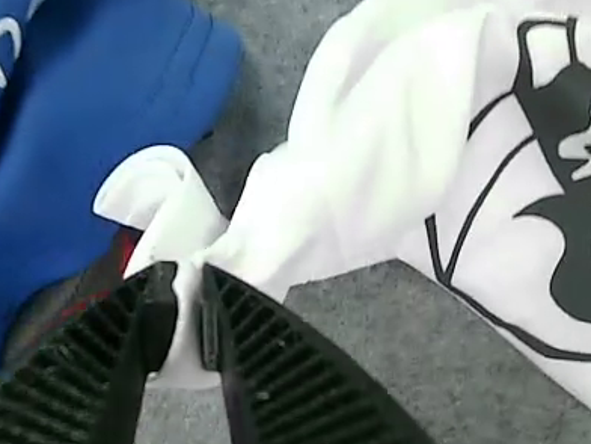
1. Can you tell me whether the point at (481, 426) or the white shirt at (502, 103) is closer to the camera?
the white shirt at (502, 103)
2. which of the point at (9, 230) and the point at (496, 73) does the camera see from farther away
the point at (496, 73)
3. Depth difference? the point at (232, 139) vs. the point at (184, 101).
approx. 0.052 meters
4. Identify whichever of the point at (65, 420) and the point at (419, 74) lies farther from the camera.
the point at (419, 74)
